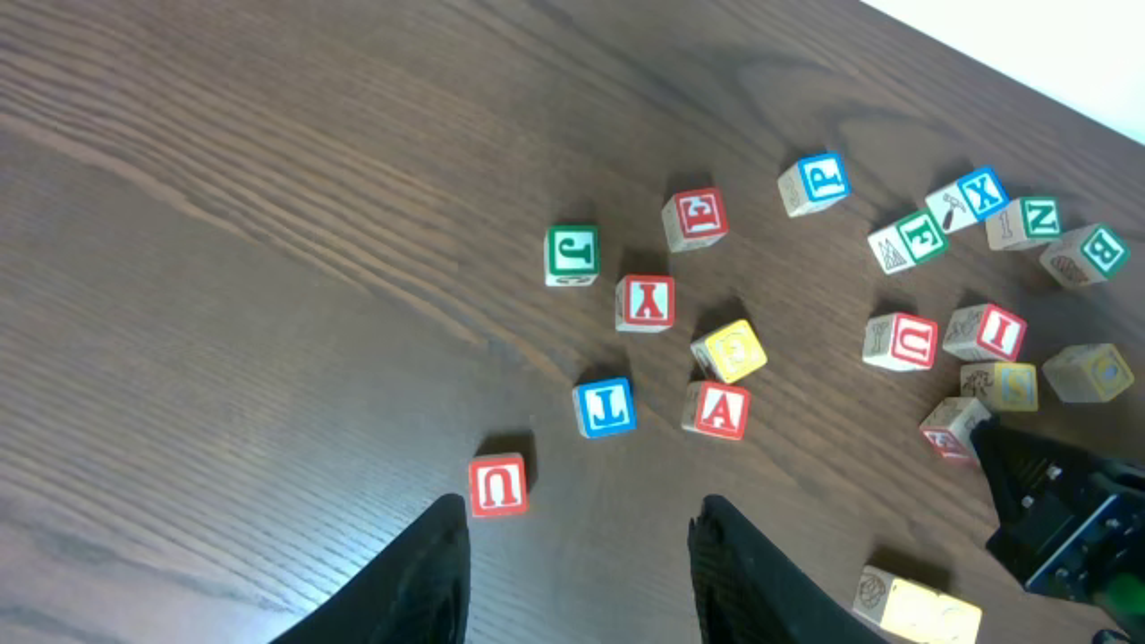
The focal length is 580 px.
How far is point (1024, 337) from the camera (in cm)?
40.8
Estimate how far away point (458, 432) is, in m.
0.35
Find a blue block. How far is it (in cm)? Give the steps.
Location: (602, 399)
Opposite edges: (599, 381), (610, 436)
Size in pixels = sqrt((610 - 599)**2 + (436 - 381)**2) = 56 px
Real size ~ 3.2 cm
Distance from the camera = focal length * real size / size in pixels = 580 * 3.2 / 56 = 33.1 cm
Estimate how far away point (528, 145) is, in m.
0.38
